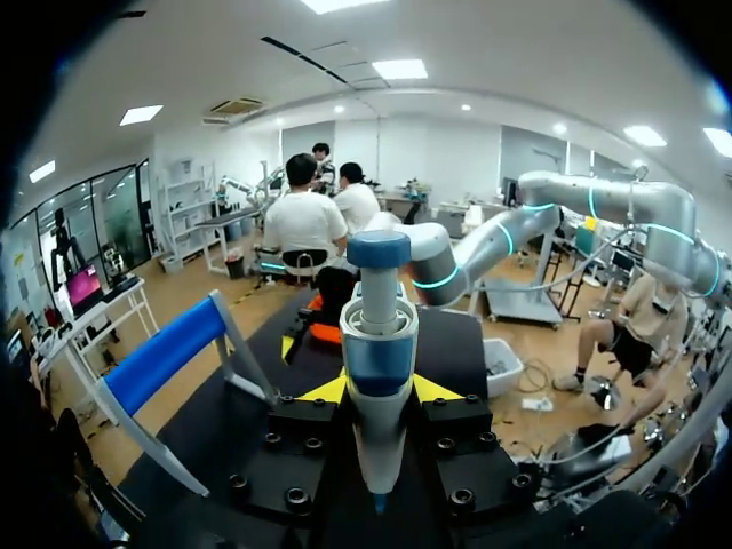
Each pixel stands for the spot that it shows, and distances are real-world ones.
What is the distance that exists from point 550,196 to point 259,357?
877mm

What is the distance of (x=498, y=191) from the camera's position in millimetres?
4462

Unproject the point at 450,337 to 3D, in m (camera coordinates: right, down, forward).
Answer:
(0.220, 0.158, 0.701)

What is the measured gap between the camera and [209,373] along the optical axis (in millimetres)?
1394

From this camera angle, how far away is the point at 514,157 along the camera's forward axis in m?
4.08

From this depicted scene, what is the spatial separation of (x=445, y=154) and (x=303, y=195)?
4110 millimetres

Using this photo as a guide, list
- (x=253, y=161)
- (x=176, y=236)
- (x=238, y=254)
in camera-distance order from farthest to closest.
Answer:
(x=253, y=161) → (x=176, y=236) → (x=238, y=254)

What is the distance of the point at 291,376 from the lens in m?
0.55

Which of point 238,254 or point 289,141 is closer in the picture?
point 238,254

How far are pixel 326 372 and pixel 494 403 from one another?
47.58 inches

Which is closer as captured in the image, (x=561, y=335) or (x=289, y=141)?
(x=561, y=335)

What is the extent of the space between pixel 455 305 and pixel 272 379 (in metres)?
2.09

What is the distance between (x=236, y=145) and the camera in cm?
414.4

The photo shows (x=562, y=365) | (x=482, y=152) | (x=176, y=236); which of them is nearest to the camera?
(x=562, y=365)

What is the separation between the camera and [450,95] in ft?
8.90

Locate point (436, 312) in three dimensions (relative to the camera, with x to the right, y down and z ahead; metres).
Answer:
(0.204, 0.094, 0.821)

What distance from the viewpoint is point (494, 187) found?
14.612 ft

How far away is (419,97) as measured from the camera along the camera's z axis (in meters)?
3.05

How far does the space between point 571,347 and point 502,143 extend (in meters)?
4.41

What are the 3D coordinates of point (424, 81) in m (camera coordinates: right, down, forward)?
(0.672, -2.881, 2.477)

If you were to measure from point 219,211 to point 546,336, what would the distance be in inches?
219.50

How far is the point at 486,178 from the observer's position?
4.42m

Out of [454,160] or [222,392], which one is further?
[454,160]
